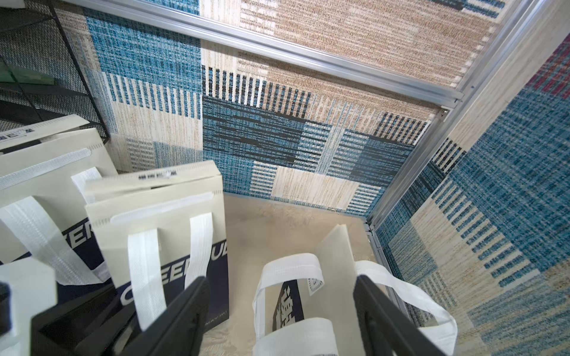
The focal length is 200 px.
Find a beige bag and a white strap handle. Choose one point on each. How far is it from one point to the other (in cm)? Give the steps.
Beige bag: at (159, 227), depth ≈ 19.7 cm
White strap handle: at (305, 338), depth ≈ 16.7 cm
Difference in the image plane ≈ 16.1 cm
Depth difference = 19.7 - 16.7 = 3.0 cm
Total distance = √(difference in the image plane² + depth difference²) = √(16.1² + 3.0²) = 16.4 cm
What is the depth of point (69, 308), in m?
0.185
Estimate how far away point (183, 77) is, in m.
0.444
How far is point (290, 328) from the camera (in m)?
0.176
